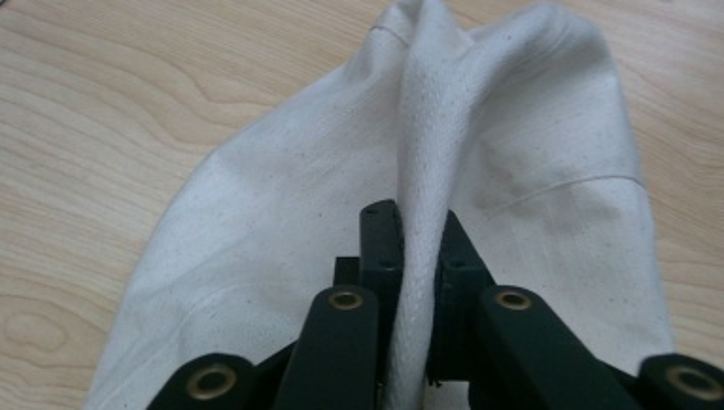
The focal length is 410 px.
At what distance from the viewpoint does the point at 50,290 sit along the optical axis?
0.164 metres

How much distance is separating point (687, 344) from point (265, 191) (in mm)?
190

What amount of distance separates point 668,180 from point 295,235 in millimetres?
182

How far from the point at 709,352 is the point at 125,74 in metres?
0.293

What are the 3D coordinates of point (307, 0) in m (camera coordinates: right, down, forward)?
(-0.030, -0.110, 0.222)

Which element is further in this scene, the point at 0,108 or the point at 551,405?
the point at 0,108

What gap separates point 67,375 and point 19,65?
0.148m

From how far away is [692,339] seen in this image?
0.173 metres

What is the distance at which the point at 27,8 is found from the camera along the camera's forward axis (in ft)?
0.686

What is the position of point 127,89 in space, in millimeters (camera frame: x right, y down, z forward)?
(-112, -55, 197)

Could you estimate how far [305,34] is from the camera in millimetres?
214

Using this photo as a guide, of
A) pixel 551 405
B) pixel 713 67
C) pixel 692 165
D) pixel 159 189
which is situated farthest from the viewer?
pixel 713 67

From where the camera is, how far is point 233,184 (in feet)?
0.553

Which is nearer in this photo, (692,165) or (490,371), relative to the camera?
(490,371)

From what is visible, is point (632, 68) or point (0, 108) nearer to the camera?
point (0, 108)

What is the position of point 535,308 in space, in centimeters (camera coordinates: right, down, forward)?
(2.9, 1.7, 6.8)

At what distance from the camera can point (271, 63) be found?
0.679ft

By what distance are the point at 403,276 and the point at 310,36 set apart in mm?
170

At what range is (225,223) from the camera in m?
0.165

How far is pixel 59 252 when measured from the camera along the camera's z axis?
0.557ft

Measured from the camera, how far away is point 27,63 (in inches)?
7.82

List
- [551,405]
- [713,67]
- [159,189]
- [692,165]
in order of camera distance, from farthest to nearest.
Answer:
[713,67], [692,165], [159,189], [551,405]

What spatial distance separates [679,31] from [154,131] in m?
0.289
